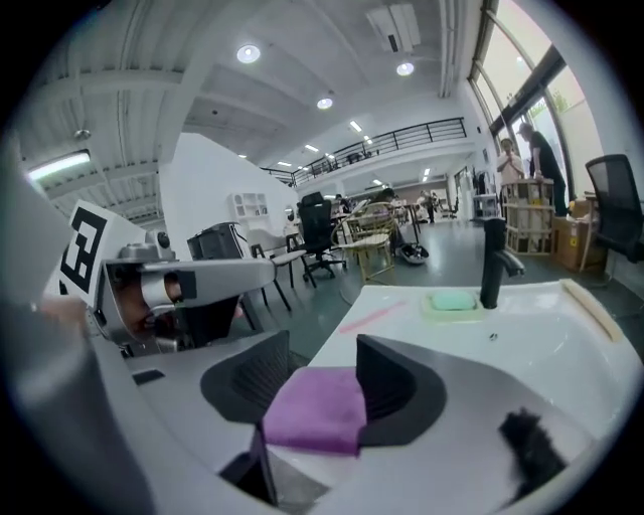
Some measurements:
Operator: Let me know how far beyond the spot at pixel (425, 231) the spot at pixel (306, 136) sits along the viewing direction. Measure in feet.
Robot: The spot at pixel (306, 136) sits deeper in the scene than the spot at pixel (425, 231), by 7.1 feet.
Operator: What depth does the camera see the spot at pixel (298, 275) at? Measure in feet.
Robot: From the look of it, the spot at pixel (298, 275) is 7.1 feet from the camera.
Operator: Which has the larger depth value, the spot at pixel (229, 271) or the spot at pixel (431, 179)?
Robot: Given the spot at pixel (229, 271) and the spot at pixel (431, 179), the farther one from the lens is the spot at pixel (431, 179).
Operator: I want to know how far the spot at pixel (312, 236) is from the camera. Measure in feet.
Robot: The image puts the spot at pixel (312, 236) at a depth of 6.9 feet.
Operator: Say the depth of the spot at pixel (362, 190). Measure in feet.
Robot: Looking through the camera, the spot at pixel (362, 190) is about 20.1 feet away.
